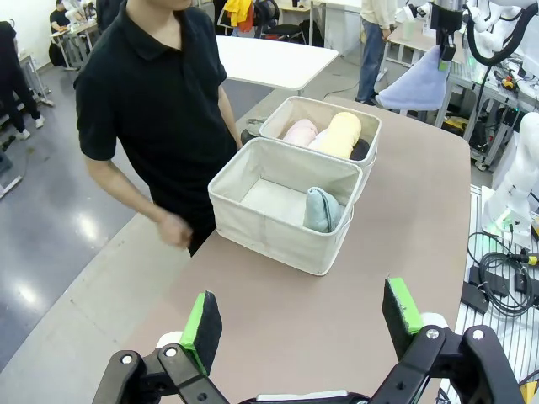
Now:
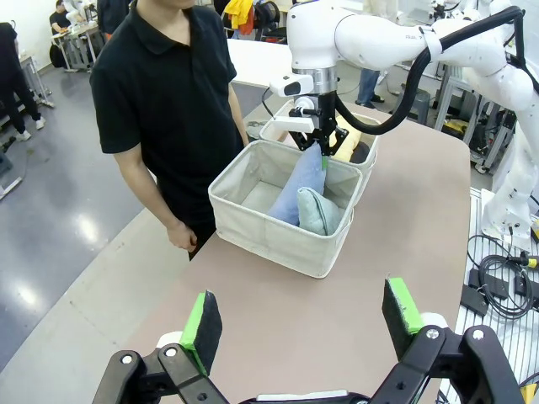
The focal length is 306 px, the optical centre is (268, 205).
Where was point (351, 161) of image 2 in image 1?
[351, 158]
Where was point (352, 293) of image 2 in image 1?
[352, 290]
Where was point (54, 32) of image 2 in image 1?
[53, 30]
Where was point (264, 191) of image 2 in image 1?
[264, 188]
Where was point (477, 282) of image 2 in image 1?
[478, 279]
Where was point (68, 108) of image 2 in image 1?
[68, 107]
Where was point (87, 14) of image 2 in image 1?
[86, 12]
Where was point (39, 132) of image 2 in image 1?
[38, 131]
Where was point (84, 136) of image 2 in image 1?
hidden
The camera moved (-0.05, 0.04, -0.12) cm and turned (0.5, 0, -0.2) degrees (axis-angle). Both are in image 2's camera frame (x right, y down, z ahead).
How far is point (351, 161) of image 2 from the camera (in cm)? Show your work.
In image 1: (351, 158)
Lens distortion: small
Without the rotation = (351, 158) rotated by (-0.5, 0, 0.2) degrees = (351, 161)
Shift in x = 351 - 351 = 0 px, too small to triangulate
Depth by eye ≈ 77.5 cm
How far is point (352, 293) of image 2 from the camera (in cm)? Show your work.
In image 1: (352, 290)
Lens distortion: small
Without the rotation = (352, 290) rotated by (-0.5, 0, 0.2) degrees = (352, 293)
Shift in x = 352 - 352 = 0 px, too small to triangulate
Depth by eye ≈ 60.5 cm
